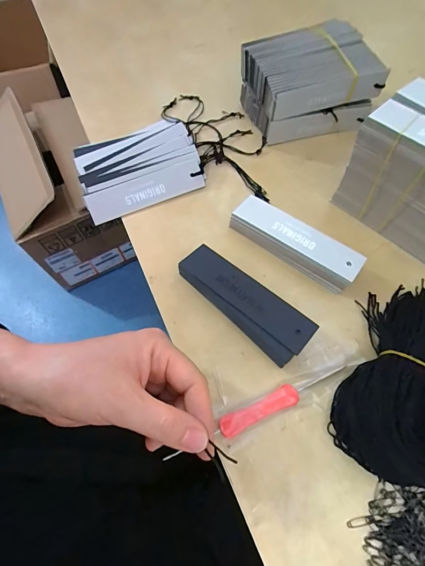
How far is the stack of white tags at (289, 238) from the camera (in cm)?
30.9
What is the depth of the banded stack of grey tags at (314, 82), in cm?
37.8
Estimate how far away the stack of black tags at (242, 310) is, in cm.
28.2
